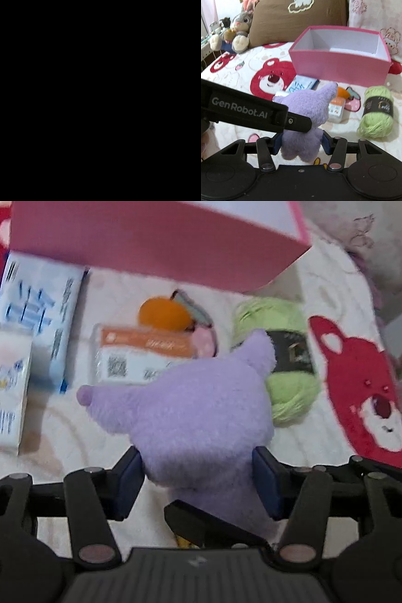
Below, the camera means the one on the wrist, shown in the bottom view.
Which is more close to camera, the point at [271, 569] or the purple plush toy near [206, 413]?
The point at [271, 569] is nearer.

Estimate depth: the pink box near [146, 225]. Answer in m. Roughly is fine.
The camera is 0.26 meters from the pink box near [146, 225].

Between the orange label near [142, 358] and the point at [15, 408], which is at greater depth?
The orange label near [142, 358] sits farther back.

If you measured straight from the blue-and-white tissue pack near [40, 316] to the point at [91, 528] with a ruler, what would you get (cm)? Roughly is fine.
~23 centimeters

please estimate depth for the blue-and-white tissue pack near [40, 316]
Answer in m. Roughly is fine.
Roughly 0.25 meters.

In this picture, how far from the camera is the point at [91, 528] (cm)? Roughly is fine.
Somewhere near 7 centimeters.

